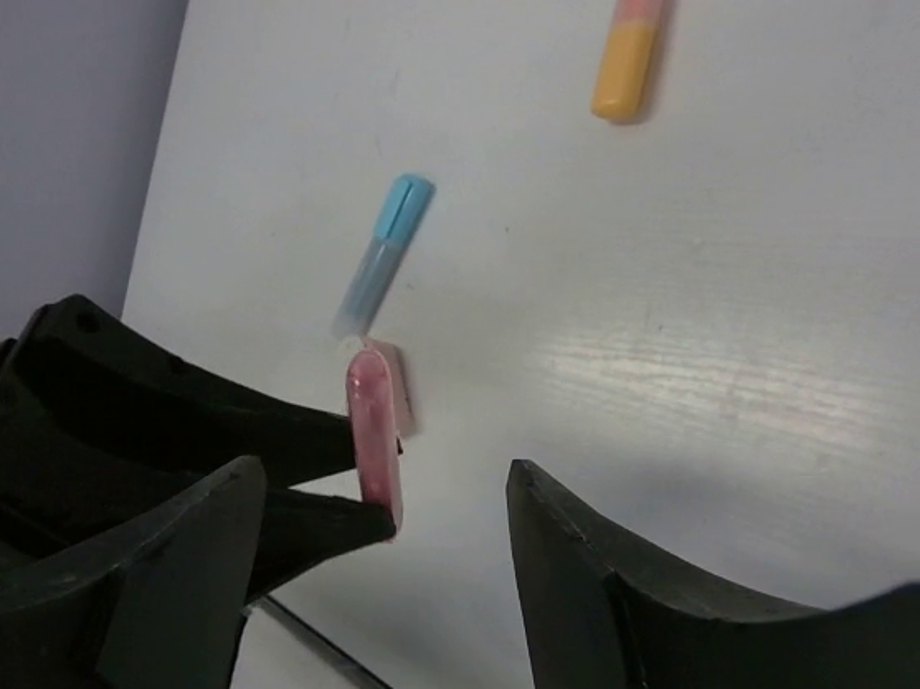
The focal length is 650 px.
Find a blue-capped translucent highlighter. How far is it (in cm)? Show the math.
Location: (410, 197)
Edges: (343, 337), (418, 177)
Size in pixels = √((418 - 343)² + (337 - 177)²) = 177 px
Actual size ≈ 11.6 cm
Depth = focal length · actual size / size in pixels = 650 · 11.6 / 177 = 42.6 cm
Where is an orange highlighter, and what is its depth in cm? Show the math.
Location: (626, 86)
Edges: (604, 53), (647, 63)
Size in pixels = √((647 - 604)² + (63 - 53)²) = 44 px
Actual size ≈ 2.2 cm
Depth = focal length · actual size / size in pixels = 650 · 2.2 / 44 = 32.5 cm
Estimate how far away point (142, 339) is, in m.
0.216
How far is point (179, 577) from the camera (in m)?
0.096
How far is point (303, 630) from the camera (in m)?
0.450
